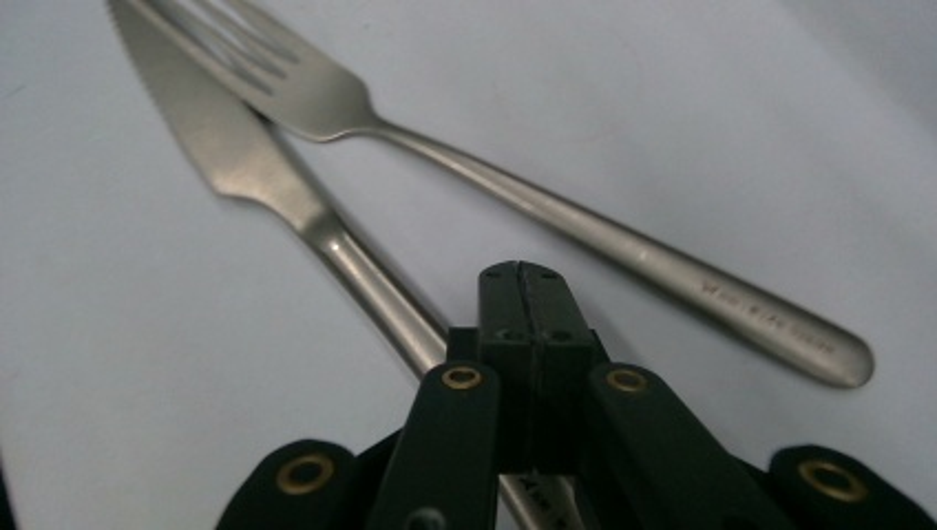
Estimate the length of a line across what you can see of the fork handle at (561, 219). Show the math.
True size ≈ 12.5 cm
Edges: (379, 128), (869, 373)
Apparent size = √((869 - 379)² + (373 - 128)²) = 548 px
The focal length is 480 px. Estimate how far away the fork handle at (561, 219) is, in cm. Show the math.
Distance from the camera = focal length × true size / apparent size = 480 × 12.5 / 548 = 10.9 cm
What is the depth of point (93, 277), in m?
0.126
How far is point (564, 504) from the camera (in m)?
0.085
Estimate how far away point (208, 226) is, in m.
0.126
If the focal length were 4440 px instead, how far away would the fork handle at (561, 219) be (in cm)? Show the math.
Distance from the camera = focal length × true size / apparent size = 4440 × 12.5 / 548 = 101.3 cm
